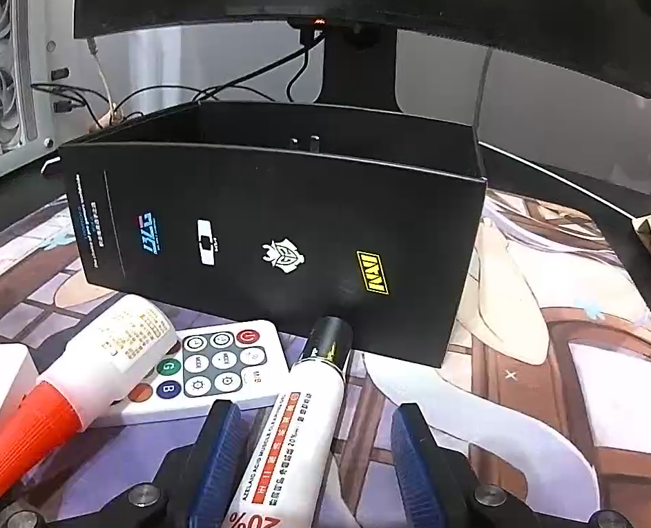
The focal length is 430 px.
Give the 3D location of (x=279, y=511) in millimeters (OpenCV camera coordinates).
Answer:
(-10, 56, 84)

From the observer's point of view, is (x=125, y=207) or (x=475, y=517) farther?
(x=125, y=207)

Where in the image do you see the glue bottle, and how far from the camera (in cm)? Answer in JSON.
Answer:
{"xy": [90, 378], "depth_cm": 10.5}

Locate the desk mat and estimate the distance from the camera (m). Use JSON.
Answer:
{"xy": [574, 385], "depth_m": 0.143}

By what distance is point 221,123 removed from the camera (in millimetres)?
253

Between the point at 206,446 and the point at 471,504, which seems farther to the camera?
the point at 206,446

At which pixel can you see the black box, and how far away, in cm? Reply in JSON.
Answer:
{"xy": [284, 247], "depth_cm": 14.7}

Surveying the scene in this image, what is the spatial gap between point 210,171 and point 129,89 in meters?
0.651

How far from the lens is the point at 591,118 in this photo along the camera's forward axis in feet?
1.513

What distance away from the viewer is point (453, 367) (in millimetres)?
152

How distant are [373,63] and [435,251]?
415 millimetres

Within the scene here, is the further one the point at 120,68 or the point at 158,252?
the point at 120,68

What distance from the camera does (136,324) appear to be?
12.6 cm

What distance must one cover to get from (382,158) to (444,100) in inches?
12.85

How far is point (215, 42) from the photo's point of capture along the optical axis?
1.870 ft

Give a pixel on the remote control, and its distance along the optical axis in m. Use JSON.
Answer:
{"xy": [215, 371], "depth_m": 0.135}

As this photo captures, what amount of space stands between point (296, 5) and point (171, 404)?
0.344 meters

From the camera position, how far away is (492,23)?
0.291m

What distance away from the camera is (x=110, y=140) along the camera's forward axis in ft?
0.607

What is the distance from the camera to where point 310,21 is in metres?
0.332

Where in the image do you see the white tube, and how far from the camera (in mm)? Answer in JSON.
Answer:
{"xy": [280, 482], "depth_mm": 90}

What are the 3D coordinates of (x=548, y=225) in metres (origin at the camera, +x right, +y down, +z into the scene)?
(0.169, -0.033, 0.291)
